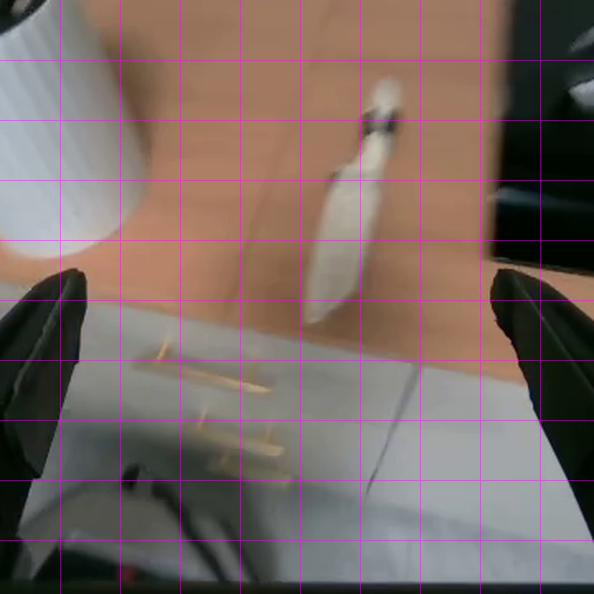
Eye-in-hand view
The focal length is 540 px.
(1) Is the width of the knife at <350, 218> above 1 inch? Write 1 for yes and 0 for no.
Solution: 1
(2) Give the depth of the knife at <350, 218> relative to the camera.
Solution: about 18.2 inches
